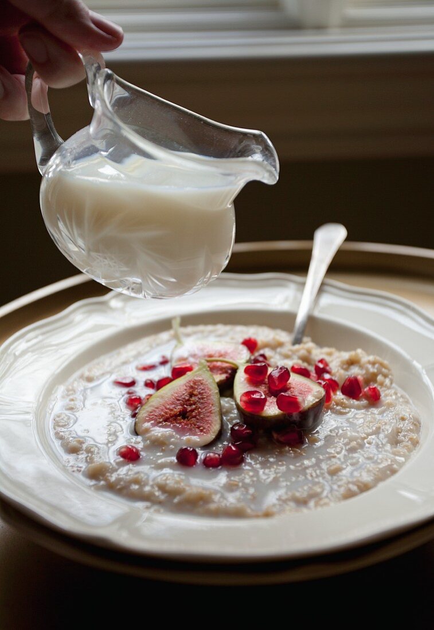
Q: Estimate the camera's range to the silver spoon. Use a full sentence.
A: The depth of the silver spoon is 22.5 in.
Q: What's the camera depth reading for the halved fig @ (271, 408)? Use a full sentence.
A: In camera coordinates, the halved fig @ (271, 408) has a depth of 17.1 in.
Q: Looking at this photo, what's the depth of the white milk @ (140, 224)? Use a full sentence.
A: The white milk @ (140, 224) appears at a camera distance of 15.6 in.
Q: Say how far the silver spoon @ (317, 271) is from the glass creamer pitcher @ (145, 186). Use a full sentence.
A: The straight-line distance between the silver spoon @ (317, 271) and the glass creamer pitcher @ (145, 186) is 7.9 in.
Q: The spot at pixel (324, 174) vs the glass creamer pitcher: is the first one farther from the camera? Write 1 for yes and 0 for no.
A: 1
